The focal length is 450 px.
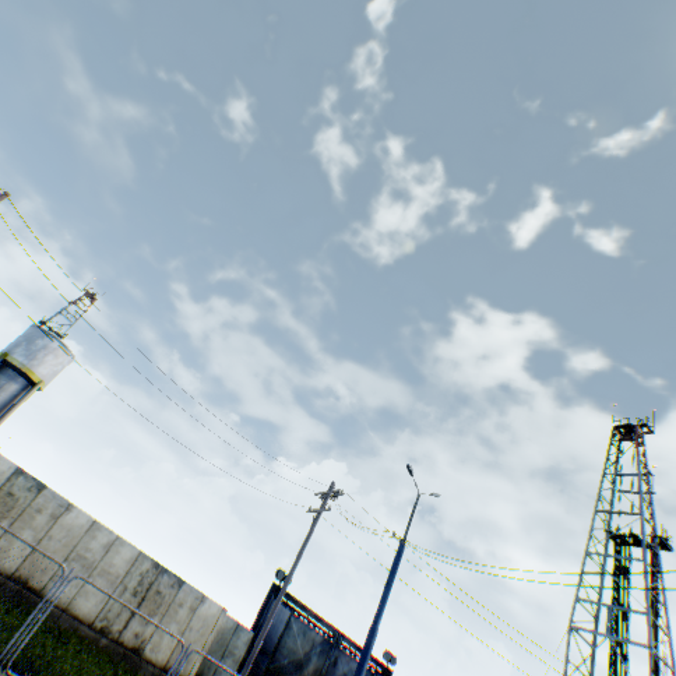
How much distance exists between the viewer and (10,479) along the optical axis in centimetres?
1729

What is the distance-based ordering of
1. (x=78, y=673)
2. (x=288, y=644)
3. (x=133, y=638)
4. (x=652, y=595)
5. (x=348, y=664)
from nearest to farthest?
(x=78, y=673)
(x=133, y=638)
(x=288, y=644)
(x=348, y=664)
(x=652, y=595)

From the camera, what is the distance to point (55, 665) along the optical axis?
12.8m

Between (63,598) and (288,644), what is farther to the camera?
(288,644)

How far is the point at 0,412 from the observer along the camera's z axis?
31925mm

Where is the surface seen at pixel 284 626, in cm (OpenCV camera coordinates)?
(-315, 1608, 2691)

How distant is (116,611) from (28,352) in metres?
22.3

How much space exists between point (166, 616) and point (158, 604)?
67 centimetres

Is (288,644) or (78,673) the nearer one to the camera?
(78,673)

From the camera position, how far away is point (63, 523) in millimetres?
18186

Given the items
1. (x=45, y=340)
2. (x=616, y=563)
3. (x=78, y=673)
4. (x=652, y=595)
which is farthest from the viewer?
(x=616, y=563)

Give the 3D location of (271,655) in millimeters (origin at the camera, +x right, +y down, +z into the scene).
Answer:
(-3733, 17134, 26131)

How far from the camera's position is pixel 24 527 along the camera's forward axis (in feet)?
57.0

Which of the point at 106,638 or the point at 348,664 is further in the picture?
the point at 348,664

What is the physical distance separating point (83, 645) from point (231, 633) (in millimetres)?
9916

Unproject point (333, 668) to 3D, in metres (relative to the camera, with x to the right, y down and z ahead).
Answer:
(-0.40, 19.35, 28.57)

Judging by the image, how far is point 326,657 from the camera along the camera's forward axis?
28.4 metres

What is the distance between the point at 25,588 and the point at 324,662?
18302 millimetres

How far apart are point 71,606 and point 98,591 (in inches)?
37.9

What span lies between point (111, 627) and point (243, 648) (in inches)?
358

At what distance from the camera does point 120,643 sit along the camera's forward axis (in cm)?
1881

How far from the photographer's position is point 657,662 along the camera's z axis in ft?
113

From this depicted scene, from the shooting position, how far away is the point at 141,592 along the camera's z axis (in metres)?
19.6
